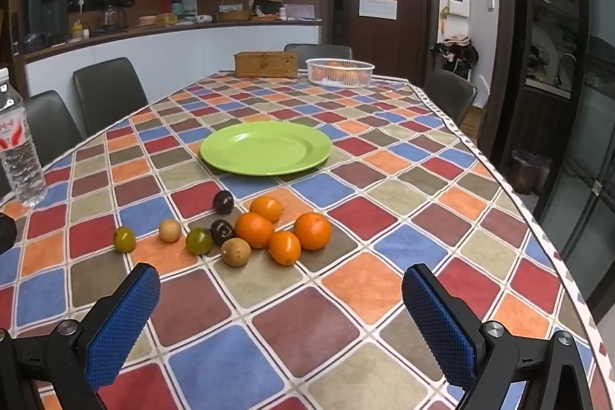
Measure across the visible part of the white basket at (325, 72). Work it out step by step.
Actual size ≈ 23.6 cm
Edges: (307, 71), (372, 76)
Size in pixels = √((372 − 307)² + (76 − 71)²) = 65 px
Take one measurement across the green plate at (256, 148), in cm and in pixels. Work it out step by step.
Actual size ≈ 21.7 cm
Edges: (200, 148), (331, 148)
Size in pixels = 331 − 200 = 131 px
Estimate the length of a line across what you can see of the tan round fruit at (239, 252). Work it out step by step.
Actual size ≈ 2.8 cm
Edges: (221, 252), (251, 252)
Size in pixels = 251 − 221 = 30 px
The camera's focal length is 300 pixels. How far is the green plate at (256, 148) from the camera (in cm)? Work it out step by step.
Depth = focal length × actual size / size in pixels = 300 × 21.7 / 131 = 49.7 cm
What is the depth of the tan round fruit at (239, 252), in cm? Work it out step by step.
Depth = focal length × actual size / size in pixels = 300 × 2.8 / 30 = 28.0 cm
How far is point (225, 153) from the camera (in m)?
0.491
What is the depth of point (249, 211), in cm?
33.7
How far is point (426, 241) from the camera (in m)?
0.306
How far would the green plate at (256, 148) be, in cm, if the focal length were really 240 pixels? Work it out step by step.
Depth = focal length × actual size / size in pixels = 240 × 21.7 / 131 = 39.8 cm
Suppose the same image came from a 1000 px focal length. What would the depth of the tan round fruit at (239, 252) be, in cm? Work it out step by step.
Depth = focal length × actual size / size in pixels = 1000 × 2.8 / 30 = 93.3 cm
